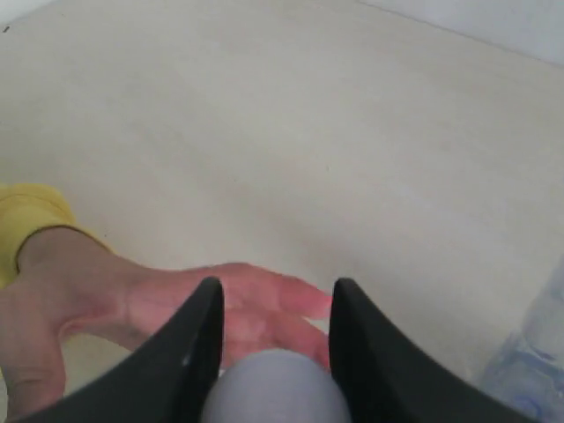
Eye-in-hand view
The surface at 464,351 has a depth from the camera of 30.8 cm.
The camera depth at the surface at 337,149 is 45.8 cm.
The surface at 103,93 is farther from the camera than the surface at 489,409 by 49.8 cm.
From the viewpoint of this photo, the surface at 118,54 is 62.8 cm away.
Between the surface at 337,149 and the surface at 464,351, the distance is 22.8 cm.
The camera depth at the surface at 252,298 is 20.3 cm.
Measured from the camera, the surface at 510,133 is 45.3 cm away.
